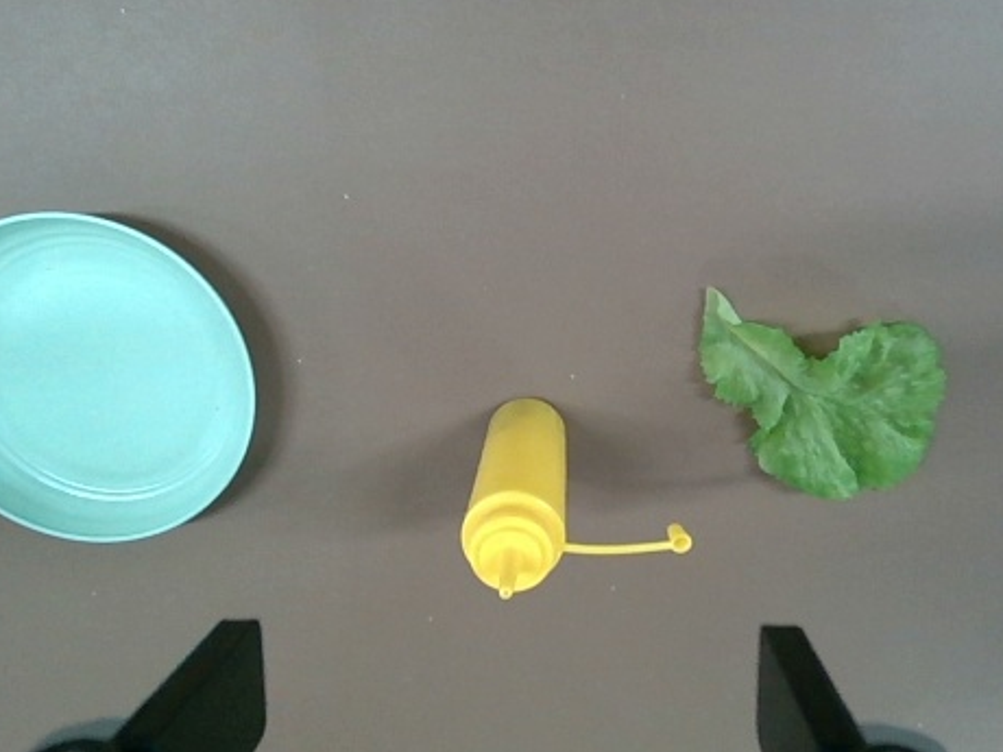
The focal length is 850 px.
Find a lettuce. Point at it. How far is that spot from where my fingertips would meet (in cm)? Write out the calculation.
Where the fingertips would meet: pixel (518, 644), depth ~ 16.4 cm
Lettuce: pixel (827, 399), depth ~ 50.0 cm
Forward = object depth - fingertip depth = 50.0 - 16.4 = 33.6 cm
Right of the fingertips ~ 16.1 cm
Down from the fingertips ~ -2.3 cm
Total distance = sqrt(forward**2 + right**2 + down**2) = sqrt(33.6**2 + 16.1**2 + (-2.3)**2) = 37.3 cm
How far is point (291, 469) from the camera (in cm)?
52.2
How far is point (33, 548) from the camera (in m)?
0.533
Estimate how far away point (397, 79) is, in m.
0.460
